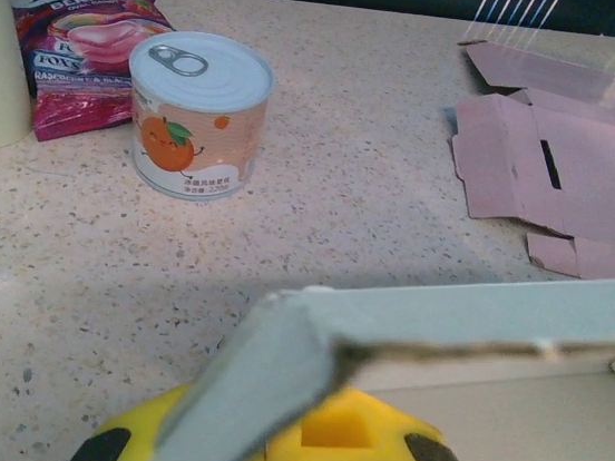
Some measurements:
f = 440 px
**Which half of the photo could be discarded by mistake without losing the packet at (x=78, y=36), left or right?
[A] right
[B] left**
A

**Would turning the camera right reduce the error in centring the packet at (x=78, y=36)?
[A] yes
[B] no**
B

